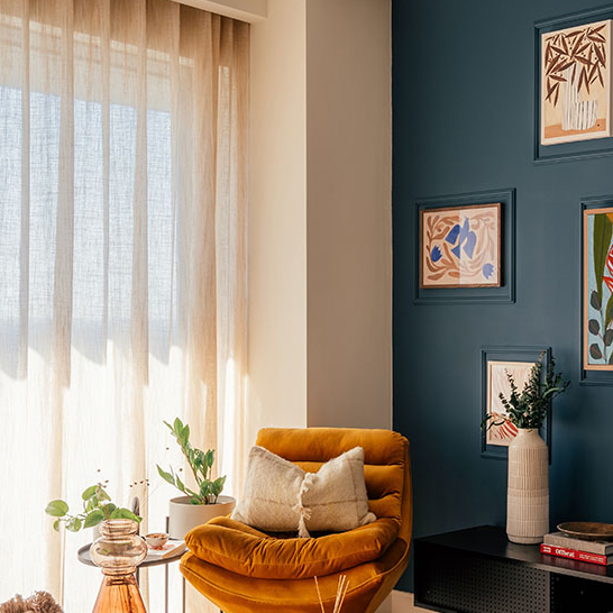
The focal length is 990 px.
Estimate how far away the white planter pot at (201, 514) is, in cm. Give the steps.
Opposite edges: (168, 506), (234, 506)
Physical size ~ 26.6 cm
Size in pixels = 234 - 168 = 66 px
Depth = focal length * physical size / size in pixels = 990 * 26.6 / 66 = 399.0 cm
